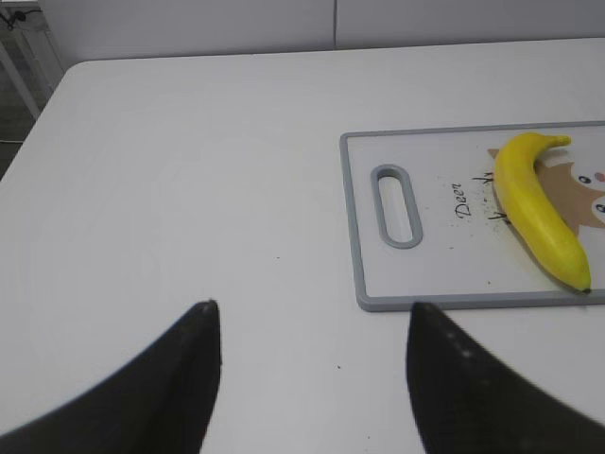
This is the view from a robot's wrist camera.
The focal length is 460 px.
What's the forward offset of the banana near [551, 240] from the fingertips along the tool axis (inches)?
10.2 in in the pointing direction.
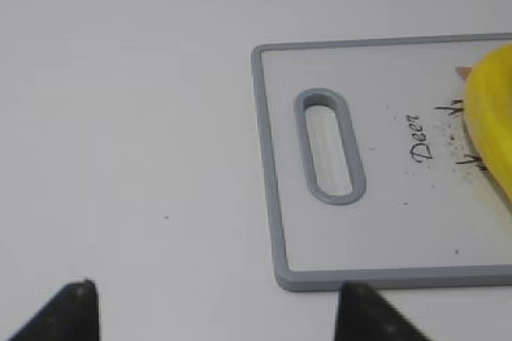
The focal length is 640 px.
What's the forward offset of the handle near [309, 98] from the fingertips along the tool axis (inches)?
14.9 in in the pointing direction.
